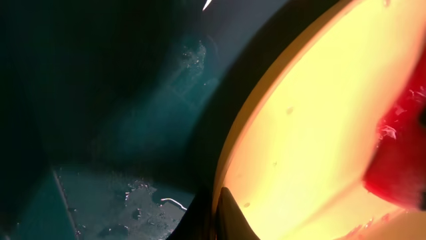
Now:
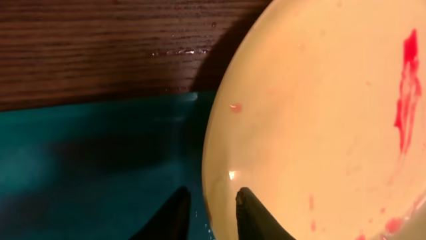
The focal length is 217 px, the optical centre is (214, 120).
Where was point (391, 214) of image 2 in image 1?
out of view
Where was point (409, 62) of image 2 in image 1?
out of view
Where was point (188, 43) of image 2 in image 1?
out of view
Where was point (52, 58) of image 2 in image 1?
out of view
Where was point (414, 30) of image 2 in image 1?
out of view
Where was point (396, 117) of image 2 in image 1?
out of view
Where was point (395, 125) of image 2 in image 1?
out of view
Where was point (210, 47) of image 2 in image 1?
out of view
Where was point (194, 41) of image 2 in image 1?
out of view
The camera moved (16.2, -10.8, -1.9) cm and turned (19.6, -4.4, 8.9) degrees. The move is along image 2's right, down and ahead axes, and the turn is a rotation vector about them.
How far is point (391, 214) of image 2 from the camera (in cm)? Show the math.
Match in image 1: out of view, so can't triangulate
Estimated depth: about 15.5 cm
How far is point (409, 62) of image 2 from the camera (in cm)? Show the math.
Match in image 1: out of view, so can't triangulate
Estimated depth: about 12.5 cm
